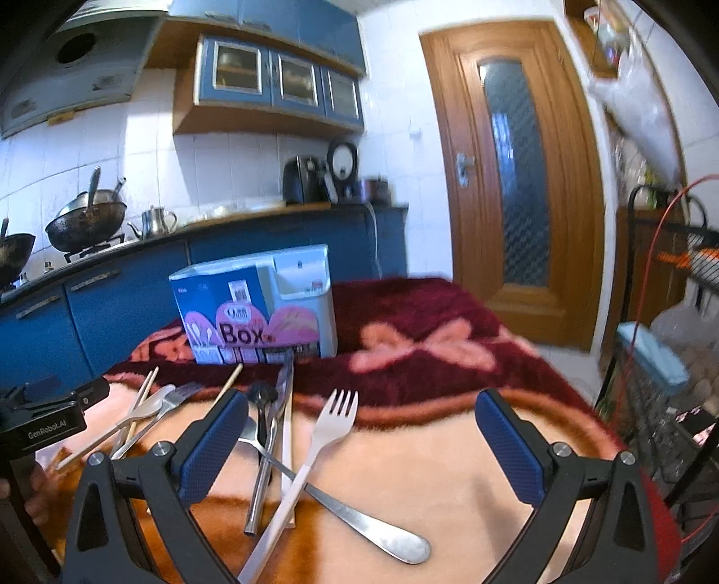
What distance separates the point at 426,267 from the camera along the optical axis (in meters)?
1.60

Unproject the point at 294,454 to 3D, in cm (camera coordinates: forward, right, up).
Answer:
(15.9, -4.3, -9.3)

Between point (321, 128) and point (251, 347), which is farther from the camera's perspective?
point (321, 128)

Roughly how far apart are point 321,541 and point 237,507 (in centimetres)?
5.4

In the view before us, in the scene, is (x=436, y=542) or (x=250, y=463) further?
(x=250, y=463)

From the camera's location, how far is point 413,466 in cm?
14.0

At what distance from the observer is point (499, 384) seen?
0.20 metres

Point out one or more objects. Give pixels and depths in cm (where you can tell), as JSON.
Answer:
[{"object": "knife", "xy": [287, 432], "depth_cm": 17.6}, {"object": "white fork", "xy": [321, 444], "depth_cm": 16.6}, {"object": "wire rack", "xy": [695, 272]}, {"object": "wooden door", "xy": [516, 179], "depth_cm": 110.9}]

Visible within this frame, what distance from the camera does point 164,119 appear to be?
79.1 cm

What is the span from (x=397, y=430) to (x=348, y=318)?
0.23 metres

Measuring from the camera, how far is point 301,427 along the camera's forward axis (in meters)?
0.18

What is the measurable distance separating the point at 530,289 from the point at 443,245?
0.56m

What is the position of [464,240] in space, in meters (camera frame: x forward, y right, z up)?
(1.377, 0.563, 0.388)

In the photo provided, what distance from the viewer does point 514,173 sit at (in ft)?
3.62

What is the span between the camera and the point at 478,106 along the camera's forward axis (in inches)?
41.14

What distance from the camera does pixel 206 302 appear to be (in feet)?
0.86

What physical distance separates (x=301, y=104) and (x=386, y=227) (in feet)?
2.64

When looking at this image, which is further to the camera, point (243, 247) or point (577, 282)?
point (577, 282)
